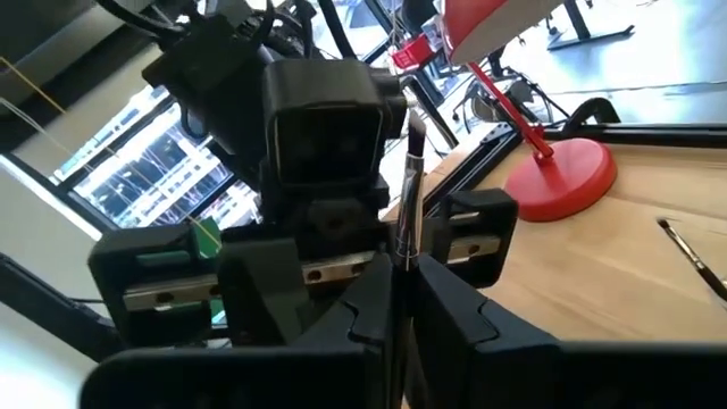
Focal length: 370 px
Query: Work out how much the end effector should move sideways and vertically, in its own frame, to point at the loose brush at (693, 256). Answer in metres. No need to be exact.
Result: 0.28 m to the right, then 0.11 m down.
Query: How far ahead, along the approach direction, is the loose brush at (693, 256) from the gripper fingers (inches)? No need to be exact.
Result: 8 in.
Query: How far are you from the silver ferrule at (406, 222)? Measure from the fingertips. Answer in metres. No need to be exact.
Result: 0.02 m.
